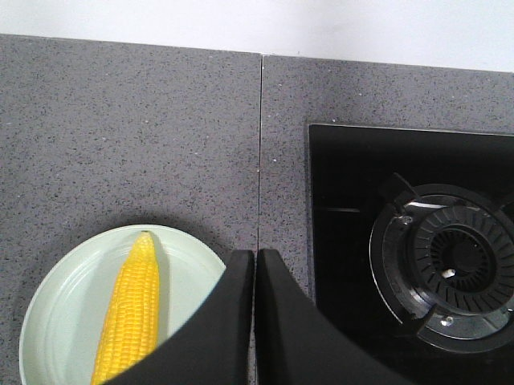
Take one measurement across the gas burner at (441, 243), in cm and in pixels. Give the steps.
Actual size ≈ 17.3 cm
Edge pixels: (441, 184), (441, 348)
Apparent size = 348 - 184 = 164 px
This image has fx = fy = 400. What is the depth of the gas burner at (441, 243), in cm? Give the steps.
Distance from the camera = focal length * actual size / apparent size = 400 * 17.3 / 164 = 42.2 cm
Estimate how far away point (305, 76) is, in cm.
51.3
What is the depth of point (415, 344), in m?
0.39
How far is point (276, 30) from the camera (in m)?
0.49
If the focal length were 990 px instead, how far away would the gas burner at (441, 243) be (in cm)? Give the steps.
Distance from the camera = focal length * actual size / apparent size = 990 * 17.3 / 164 = 104.4 cm
